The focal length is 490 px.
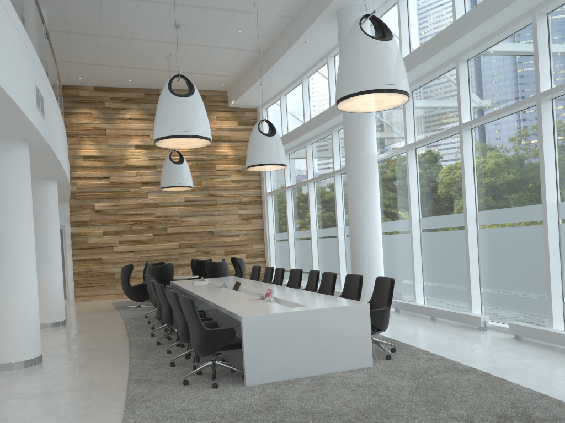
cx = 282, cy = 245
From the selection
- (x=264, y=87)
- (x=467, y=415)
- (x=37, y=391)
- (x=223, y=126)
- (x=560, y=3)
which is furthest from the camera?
(x=223, y=126)

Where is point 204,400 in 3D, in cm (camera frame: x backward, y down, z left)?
(-473, 150, 75)

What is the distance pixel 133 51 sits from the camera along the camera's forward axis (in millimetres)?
12778

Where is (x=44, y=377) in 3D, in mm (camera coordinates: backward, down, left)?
(-6006, 1626, 2915)

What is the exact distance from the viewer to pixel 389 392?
182 inches

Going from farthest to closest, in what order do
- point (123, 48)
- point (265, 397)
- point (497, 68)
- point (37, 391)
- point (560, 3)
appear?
point (123, 48) > point (497, 68) > point (560, 3) > point (37, 391) > point (265, 397)

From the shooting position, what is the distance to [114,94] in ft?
50.7

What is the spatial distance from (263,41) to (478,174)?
7.38 m

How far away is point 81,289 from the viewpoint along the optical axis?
15.1 metres

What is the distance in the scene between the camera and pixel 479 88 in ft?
24.8

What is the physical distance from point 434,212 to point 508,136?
2.12 metres

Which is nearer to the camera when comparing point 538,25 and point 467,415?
point 467,415

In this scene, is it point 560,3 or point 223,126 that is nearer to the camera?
point 560,3

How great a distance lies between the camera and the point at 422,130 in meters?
9.03

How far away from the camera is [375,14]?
1006cm

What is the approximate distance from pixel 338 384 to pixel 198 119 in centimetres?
434

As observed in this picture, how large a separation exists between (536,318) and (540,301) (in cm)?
25

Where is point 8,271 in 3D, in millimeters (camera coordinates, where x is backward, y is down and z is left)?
(-6493, 345, 3643)

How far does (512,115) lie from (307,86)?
25.4ft

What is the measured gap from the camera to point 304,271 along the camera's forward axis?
1469cm

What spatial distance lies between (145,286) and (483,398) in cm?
971

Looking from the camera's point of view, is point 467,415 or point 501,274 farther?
point 501,274

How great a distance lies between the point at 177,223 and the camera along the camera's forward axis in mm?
15983
